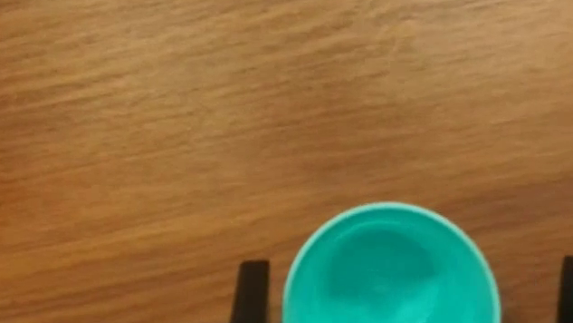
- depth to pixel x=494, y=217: 0.215 m
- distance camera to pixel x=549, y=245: 0.212 m
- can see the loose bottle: no
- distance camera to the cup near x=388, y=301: 0.214 m
